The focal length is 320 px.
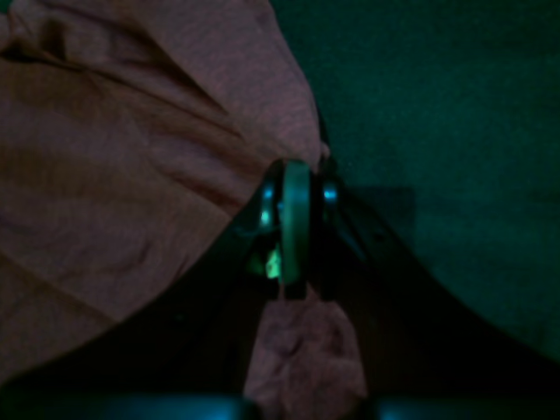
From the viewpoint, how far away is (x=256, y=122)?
119 millimetres

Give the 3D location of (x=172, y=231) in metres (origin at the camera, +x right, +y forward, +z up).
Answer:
(-0.049, 0.152, -0.010)

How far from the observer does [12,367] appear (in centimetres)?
18.2

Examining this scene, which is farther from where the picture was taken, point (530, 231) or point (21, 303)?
point (21, 303)

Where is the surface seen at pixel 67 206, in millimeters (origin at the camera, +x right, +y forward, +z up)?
(-102, 163, 2)

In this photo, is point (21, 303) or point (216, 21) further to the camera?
point (21, 303)

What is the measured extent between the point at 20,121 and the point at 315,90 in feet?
0.462

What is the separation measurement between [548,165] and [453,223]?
4.5 cm

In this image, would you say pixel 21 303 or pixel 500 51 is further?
pixel 21 303

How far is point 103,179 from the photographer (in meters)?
0.156

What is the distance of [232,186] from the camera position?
0.456 ft

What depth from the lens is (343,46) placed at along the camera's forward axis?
0.446ft

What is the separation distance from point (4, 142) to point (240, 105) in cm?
12.5

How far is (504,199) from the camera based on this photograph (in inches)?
5.22

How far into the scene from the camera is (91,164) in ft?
0.509

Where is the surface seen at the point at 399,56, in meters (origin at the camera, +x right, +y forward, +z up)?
(0.051, 0.132, 0.065)

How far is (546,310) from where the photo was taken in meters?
0.136

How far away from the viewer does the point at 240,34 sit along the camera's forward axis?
4.80 inches

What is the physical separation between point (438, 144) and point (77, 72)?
6.45 inches

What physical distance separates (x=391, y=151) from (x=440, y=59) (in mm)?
43

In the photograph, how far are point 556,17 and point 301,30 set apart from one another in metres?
0.103
